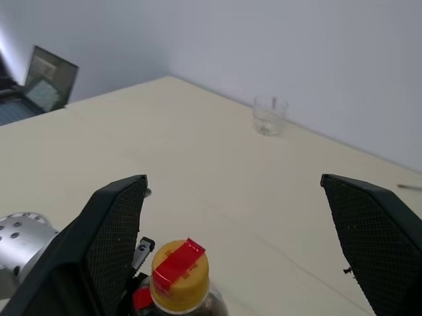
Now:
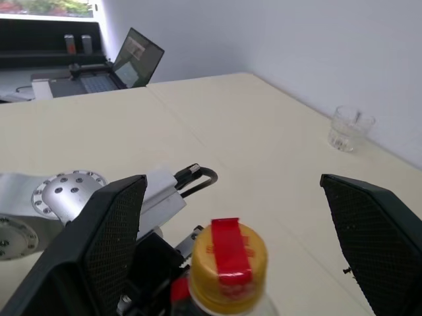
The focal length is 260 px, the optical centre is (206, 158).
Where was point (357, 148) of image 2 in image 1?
[279, 130]
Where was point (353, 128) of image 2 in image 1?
[272, 113]
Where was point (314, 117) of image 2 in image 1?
[239, 109]
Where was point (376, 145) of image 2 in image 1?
[295, 124]
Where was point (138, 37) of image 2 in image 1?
[46, 56]
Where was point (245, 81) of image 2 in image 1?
[169, 85]
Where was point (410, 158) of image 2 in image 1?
[322, 131]
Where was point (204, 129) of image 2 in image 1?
[136, 140]
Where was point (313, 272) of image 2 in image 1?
[261, 251]
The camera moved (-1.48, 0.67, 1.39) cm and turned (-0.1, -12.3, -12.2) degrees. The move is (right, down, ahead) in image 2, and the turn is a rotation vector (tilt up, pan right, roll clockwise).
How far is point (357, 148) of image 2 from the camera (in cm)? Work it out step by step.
Match in image 1: (279, 130)
Lens distortion: small
Without the rotation = (279, 130) rotated by (0.1, 12.3, 12.2) degrees = (349, 151)
Shift in x = 349 − 357 = -8 px, too small to triangulate
Estimated depth ≈ 59.0 cm
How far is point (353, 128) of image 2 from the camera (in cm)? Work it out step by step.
Match in image 1: (272, 113)
Lens distortion: small
Without the rotation = (272, 113) rotated by (0.1, 12.3, 12.2) degrees = (345, 131)
Shift in x = 345 − 353 = -8 px, too small to triangulate
Estimated depth ≈ 55.2 cm
